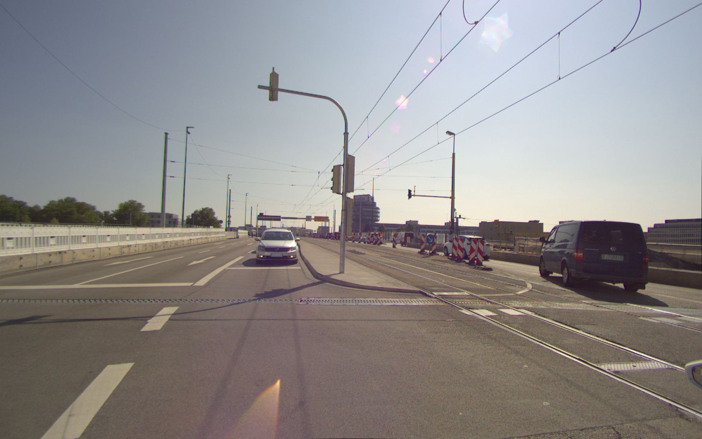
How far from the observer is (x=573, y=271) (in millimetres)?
9953

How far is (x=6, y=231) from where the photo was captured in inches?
453

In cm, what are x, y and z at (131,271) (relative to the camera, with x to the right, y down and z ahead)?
(-716, 152, 1159)

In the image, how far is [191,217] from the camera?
4412 cm

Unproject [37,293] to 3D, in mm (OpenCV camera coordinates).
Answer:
(-6910, 1491, 7880)

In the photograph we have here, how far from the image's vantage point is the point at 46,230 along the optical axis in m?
13.5

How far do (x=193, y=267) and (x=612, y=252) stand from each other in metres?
13.2

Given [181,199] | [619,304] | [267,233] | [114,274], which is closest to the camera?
[619,304]

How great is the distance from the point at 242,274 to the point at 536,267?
12606 mm

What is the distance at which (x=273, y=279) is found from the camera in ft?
32.8

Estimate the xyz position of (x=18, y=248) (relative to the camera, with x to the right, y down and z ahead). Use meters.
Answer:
(-11.23, 0.85, 12.05)

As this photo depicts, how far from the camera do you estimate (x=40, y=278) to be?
998cm

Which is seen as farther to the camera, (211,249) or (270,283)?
(211,249)

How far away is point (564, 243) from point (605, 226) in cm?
121

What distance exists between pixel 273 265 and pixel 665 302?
11.7 meters

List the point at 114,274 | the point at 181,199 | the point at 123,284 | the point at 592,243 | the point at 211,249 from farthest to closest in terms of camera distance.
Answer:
the point at 181,199 → the point at 211,249 → the point at 114,274 → the point at 592,243 → the point at 123,284

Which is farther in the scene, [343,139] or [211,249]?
[211,249]

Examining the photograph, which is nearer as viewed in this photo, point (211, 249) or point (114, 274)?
point (114, 274)

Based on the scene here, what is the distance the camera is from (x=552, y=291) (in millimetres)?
9318

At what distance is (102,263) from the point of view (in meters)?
13.7

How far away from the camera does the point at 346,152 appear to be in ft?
38.0

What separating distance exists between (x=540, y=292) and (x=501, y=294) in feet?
4.94

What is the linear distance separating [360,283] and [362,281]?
5.1 inches
